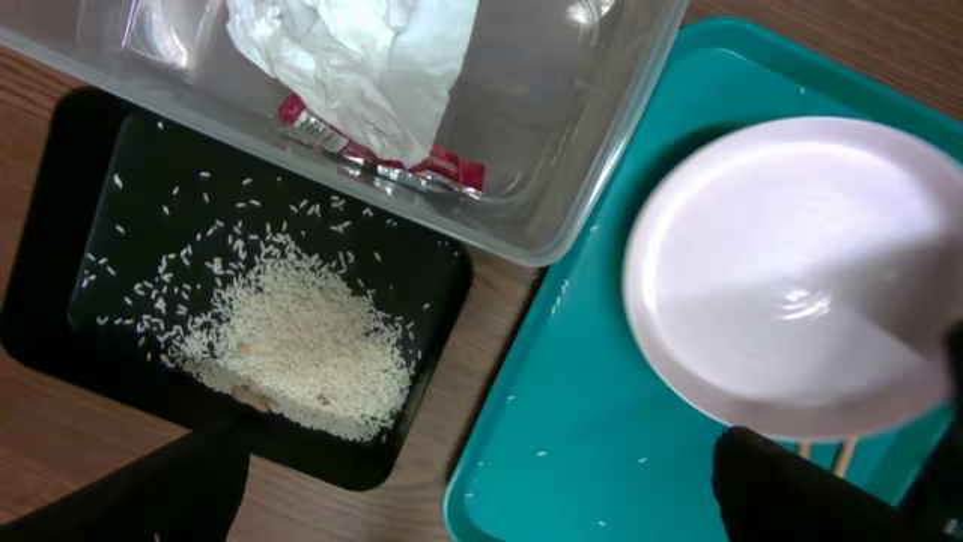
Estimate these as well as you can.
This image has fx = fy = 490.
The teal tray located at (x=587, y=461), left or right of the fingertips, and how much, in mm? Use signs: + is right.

78

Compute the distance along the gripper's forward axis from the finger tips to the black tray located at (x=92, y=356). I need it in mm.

213

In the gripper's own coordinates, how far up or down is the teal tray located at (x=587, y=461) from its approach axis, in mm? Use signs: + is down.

213

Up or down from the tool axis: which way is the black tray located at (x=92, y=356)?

down

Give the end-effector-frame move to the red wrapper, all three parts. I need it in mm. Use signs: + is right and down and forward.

(-23, -1, 215)

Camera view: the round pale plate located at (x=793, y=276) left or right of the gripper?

right

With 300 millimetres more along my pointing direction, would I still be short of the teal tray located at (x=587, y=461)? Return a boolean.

false

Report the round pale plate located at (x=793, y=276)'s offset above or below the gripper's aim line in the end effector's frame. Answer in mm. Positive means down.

77

